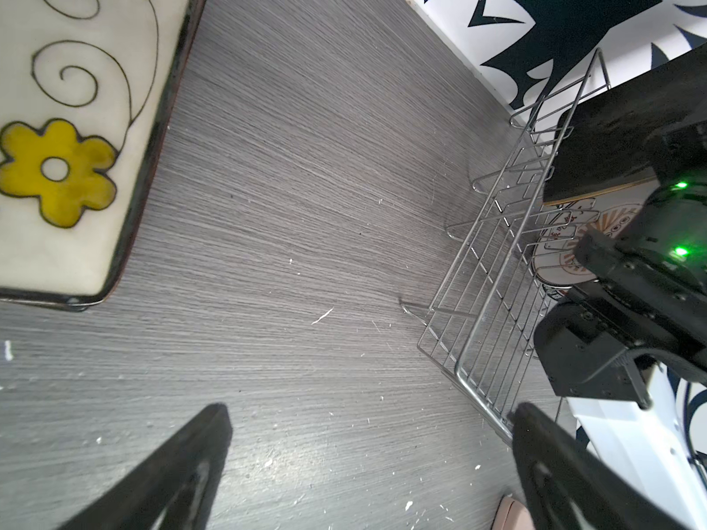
the depth at the cream square plate @ x=47, y=137 in centimeters?
Approximately 15.6 cm
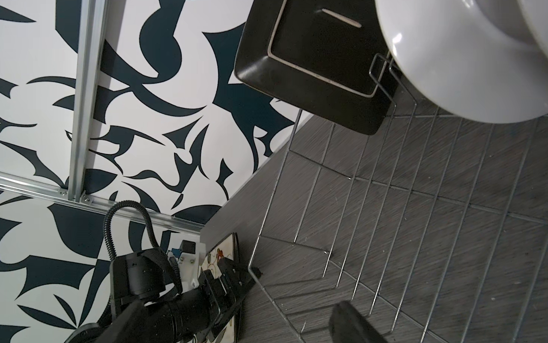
the depth at the point at x=273, y=12 in centimeters?
Approximately 29.5 cm
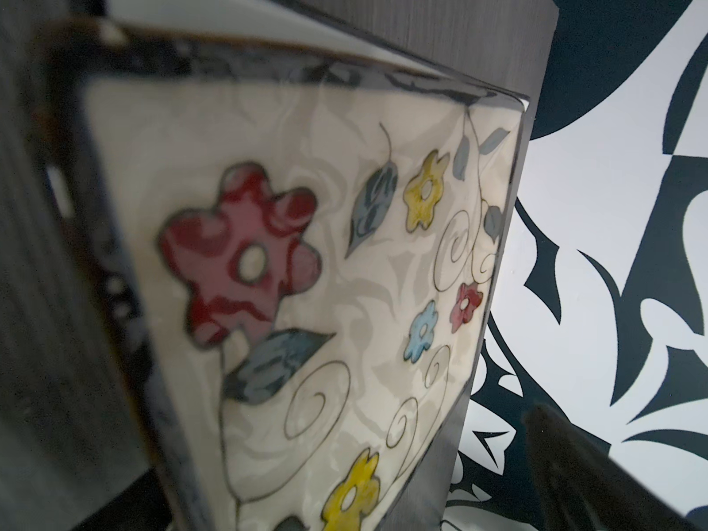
the depth at the square flower-printed plate @ x=313, y=275 in centimeters?
Approximately 9.6 cm
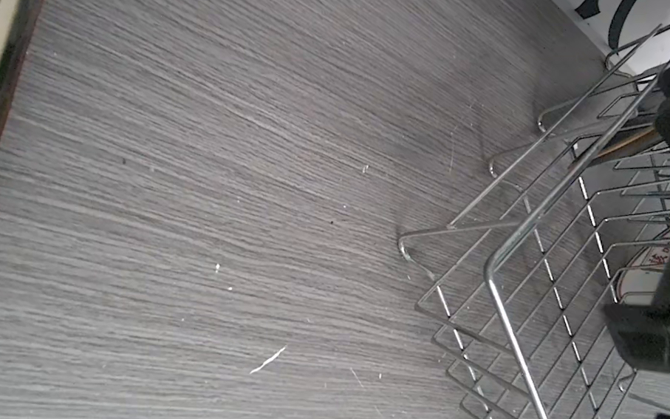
the depth at the point at x=237, y=287 in centimeters?
Approximately 25.9 cm
